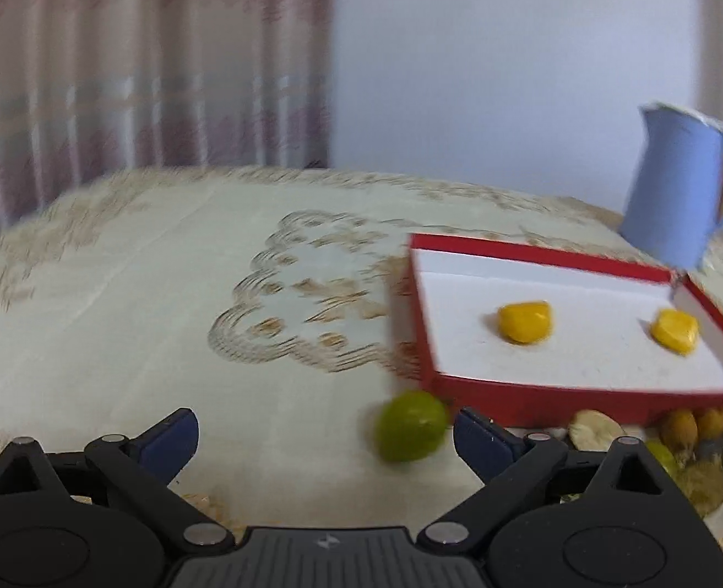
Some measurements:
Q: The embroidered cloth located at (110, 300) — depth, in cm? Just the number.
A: 29.1
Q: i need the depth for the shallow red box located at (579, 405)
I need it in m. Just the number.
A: 0.202
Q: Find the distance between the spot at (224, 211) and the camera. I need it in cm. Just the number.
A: 48.2
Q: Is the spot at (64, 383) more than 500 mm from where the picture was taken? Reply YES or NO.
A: NO
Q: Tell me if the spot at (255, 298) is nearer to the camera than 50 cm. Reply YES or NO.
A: YES
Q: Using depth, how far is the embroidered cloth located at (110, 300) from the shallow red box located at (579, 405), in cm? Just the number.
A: 34.2
